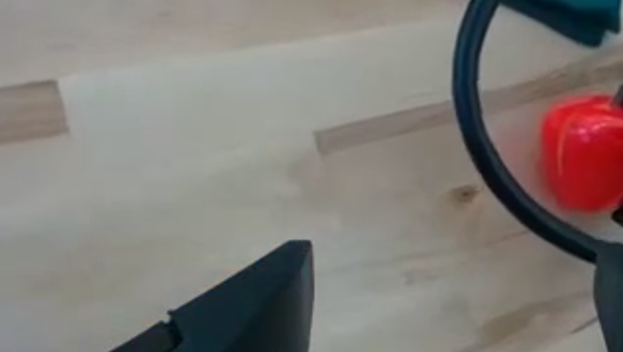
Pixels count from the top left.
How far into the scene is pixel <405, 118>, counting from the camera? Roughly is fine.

31 cm.

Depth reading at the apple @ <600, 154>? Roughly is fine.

28 cm.

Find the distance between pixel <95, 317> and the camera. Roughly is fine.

25 cm.

